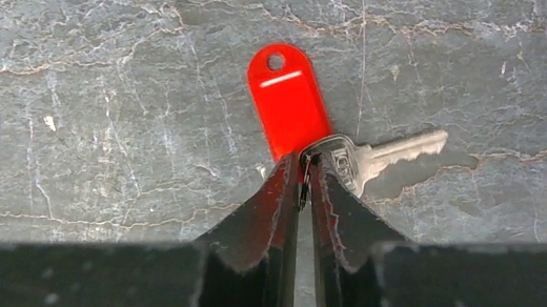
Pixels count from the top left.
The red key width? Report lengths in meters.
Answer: 0.022 m
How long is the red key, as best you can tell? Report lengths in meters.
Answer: 0.037 m
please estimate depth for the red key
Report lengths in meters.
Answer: 0.155 m
